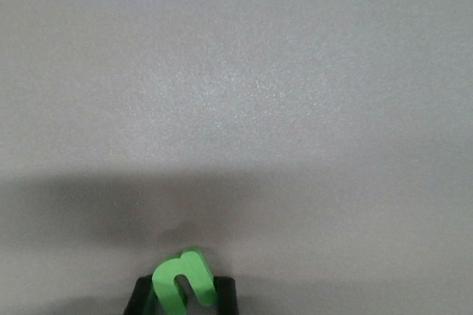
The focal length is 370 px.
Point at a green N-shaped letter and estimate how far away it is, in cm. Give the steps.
Position in the image: (190, 265)
Edges: (157, 297), (210, 271)
Size in pixels = √((210 − 157)² + (297 − 271)²) = 59 px
Real size ≈ 2.4 cm
Depth = focal length × real size / size in pixels = 370 × 2.4 / 59 = 15.1 cm
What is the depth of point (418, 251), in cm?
15.6
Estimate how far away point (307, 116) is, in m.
0.152
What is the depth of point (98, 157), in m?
0.150
